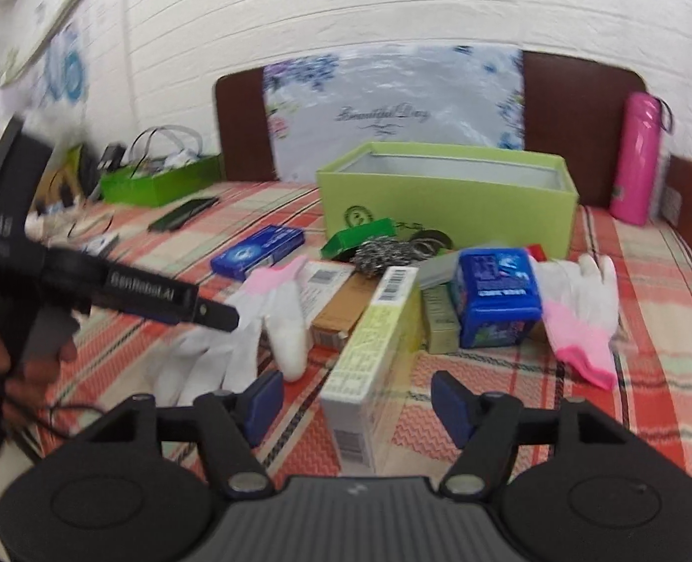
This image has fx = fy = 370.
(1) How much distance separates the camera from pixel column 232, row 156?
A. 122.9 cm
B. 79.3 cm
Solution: B
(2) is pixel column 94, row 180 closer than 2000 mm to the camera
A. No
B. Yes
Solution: B
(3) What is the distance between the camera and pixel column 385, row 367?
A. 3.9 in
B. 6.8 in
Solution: B
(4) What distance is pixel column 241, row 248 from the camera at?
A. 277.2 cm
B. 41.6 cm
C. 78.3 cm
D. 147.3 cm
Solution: B
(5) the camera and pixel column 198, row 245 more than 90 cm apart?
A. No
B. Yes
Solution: A
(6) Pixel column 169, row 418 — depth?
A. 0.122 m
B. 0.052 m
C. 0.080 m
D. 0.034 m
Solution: C
